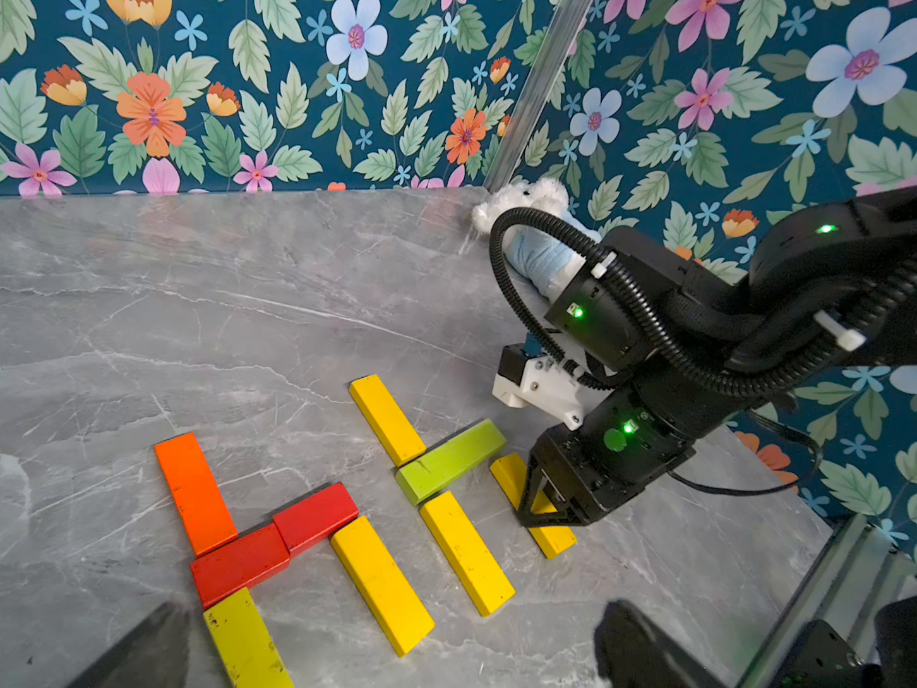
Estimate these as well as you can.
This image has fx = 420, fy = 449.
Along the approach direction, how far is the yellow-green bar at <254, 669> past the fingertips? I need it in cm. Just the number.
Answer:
9.4
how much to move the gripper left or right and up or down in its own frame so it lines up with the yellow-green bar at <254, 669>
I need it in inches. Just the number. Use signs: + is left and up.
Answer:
3.6, -6.9
